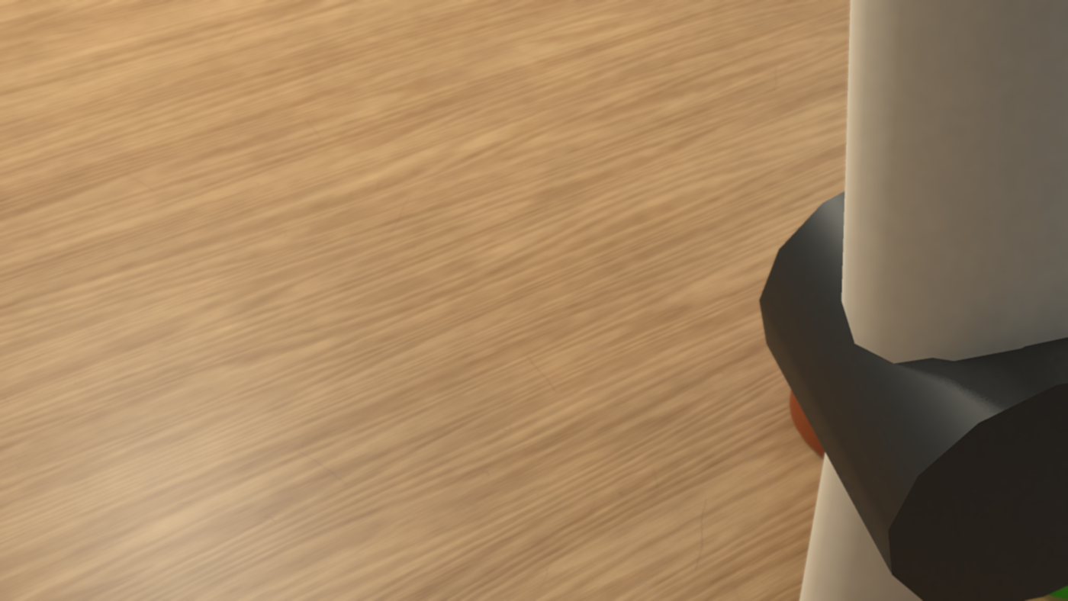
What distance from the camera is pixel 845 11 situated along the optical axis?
0.823 meters

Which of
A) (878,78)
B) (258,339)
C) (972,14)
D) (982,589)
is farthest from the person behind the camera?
(258,339)

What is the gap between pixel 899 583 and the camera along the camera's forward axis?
0.280m

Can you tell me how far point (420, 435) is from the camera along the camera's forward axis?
51.2 centimetres

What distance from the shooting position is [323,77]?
77.6cm

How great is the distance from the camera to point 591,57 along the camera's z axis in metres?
0.784

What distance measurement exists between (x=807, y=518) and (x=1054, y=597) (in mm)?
94

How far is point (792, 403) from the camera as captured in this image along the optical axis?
0.507 metres

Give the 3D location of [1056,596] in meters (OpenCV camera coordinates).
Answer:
(0.195, 0.111, 0.431)

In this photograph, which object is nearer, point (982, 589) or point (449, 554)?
point (982, 589)

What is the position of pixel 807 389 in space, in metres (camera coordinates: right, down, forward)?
(0.064, 0.021, 0.271)

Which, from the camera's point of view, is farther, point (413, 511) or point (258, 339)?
point (258, 339)

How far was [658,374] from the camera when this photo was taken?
0.536m

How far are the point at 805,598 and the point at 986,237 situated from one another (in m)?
0.149

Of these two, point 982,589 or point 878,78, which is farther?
point 982,589

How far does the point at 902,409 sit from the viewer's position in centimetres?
23.6

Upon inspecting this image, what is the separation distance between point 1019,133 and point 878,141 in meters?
0.027

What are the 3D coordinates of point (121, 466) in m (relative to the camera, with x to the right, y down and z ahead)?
(-0.180, 0.072, 0.504)

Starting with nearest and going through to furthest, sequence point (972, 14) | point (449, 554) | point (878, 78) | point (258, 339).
1. point (972, 14)
2. point (878, 78)
3. point (449, 554)
4. point (258, 339)

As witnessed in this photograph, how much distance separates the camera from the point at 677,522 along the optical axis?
1.536ft

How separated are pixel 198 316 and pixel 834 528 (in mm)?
384

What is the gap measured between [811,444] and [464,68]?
0.395 meters

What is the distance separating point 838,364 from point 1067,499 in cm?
5.4
